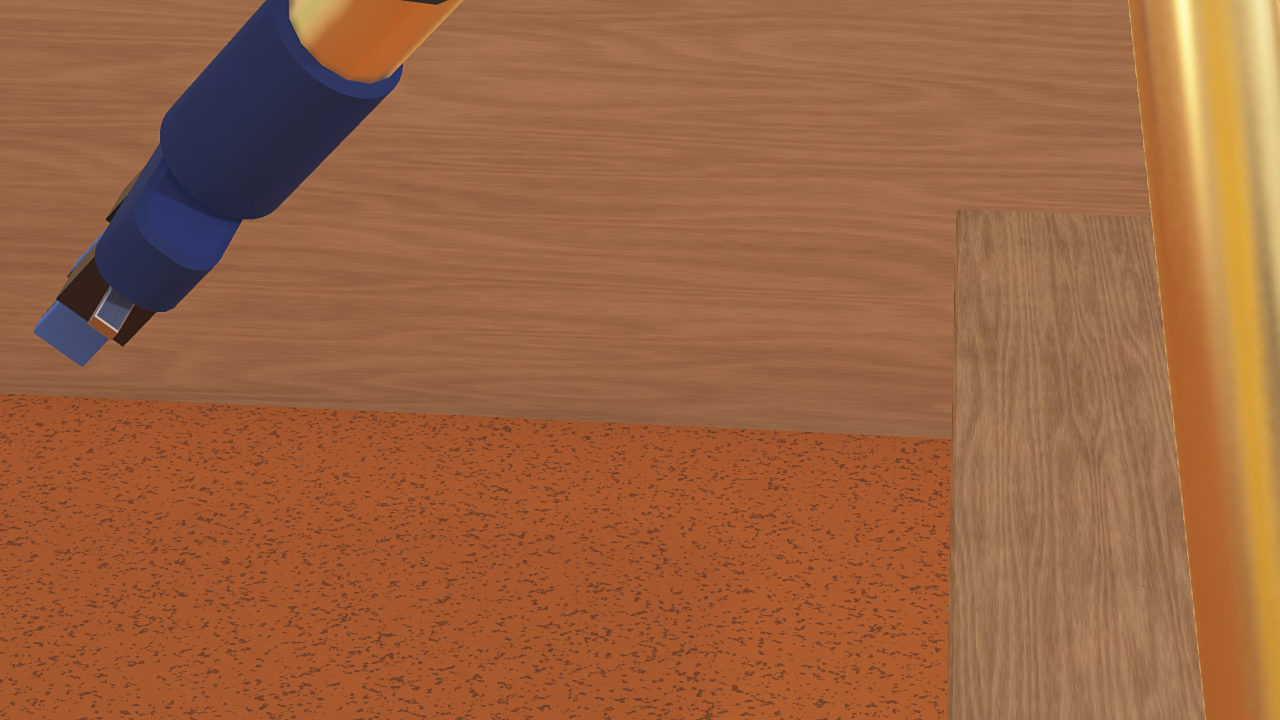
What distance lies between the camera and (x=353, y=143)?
3763 millimetres

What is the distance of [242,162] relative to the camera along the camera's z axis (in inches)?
33.50

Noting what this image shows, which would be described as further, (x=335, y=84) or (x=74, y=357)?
(x=74, y=357)

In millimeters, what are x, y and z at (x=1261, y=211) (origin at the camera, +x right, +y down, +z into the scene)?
(174, -42, 729)

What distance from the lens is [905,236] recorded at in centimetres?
371.7

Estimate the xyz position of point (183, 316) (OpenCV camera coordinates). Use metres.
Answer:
(-0.681, -0.065, 3.888)

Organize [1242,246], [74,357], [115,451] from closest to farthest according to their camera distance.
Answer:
[1242,246] < [74,357] < [115,451]

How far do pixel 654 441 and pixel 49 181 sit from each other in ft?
3.18

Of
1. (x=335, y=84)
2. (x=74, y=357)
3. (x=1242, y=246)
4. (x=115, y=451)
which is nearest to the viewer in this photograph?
(x=1242, y=246)

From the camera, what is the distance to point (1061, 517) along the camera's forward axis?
145.5 centimetres

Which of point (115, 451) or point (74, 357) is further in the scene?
point (115, 451)

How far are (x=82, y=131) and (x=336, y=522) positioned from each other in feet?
2.42

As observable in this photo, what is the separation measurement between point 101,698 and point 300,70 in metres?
2.34

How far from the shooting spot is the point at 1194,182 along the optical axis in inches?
28.67

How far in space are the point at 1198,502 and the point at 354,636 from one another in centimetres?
251.6

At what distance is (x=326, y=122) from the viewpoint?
83.6cm

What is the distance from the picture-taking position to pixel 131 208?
2.816 feet

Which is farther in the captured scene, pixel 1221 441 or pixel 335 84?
pixel 335 84

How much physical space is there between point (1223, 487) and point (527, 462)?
2.99 m

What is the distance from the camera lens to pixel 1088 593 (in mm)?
1364

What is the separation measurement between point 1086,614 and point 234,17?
2.58 meters

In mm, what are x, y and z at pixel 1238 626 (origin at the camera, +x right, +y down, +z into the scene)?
(176, 78, 765)

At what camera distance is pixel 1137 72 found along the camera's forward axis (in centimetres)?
73.5
